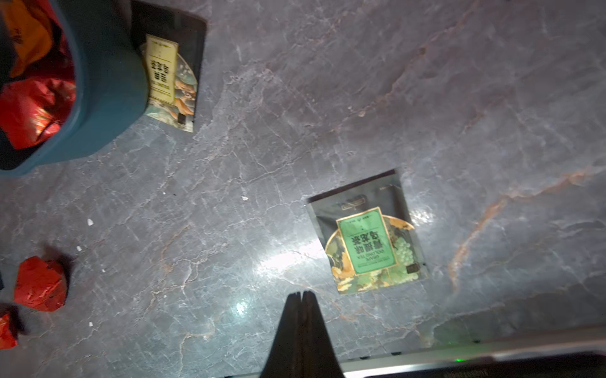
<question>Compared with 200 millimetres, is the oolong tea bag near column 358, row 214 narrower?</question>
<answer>yes</answer>
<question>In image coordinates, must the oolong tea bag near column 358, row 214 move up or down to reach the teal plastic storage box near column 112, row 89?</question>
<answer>up</answer>
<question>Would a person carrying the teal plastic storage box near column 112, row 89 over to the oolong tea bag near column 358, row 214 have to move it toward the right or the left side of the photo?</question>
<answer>right</answer>
